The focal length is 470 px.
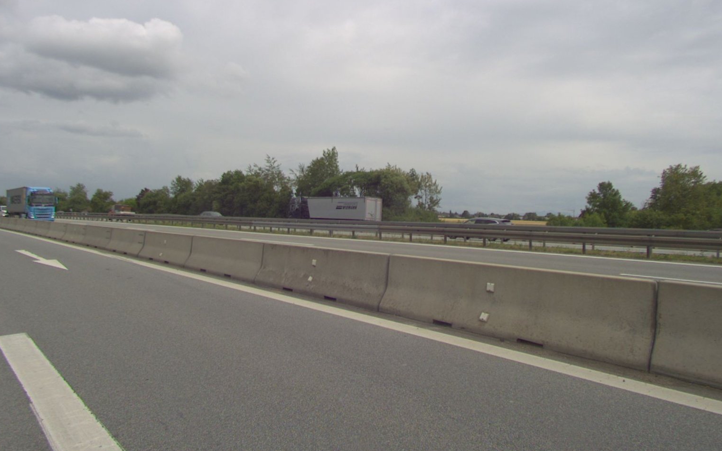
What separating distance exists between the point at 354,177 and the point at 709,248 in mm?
52675

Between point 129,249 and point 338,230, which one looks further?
point 338,230

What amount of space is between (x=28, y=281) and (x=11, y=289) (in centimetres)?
90

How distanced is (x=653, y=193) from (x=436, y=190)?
28.8 metres

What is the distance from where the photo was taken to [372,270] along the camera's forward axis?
7357mm

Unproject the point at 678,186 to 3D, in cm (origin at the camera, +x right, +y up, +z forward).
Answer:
(3929, 479, 5989)

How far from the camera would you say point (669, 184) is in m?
60.4

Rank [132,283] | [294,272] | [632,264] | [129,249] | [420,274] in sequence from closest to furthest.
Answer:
[420,274]
[294,272]
[132,283]
[632,264]
[129,249]

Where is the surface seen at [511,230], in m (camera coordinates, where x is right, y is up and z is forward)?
(5.96, -0.18, 19.09)

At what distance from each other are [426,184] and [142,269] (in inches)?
2229

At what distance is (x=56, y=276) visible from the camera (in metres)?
10.6

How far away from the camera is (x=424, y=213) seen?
214 feet

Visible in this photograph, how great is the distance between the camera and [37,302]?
7.55 metres

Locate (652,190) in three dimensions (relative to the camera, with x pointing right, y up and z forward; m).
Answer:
(39.71, 4.73, 65.69)

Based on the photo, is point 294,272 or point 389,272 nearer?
point 389,272

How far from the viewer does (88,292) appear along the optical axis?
850 cm

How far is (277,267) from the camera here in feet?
30.1

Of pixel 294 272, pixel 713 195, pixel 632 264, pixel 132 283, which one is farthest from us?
pixel 713 195

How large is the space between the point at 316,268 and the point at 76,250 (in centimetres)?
1381

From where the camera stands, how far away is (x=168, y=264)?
41.4ft

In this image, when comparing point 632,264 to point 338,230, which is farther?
point 338,230

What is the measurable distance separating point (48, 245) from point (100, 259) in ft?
25.2

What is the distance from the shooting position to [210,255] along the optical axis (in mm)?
11347
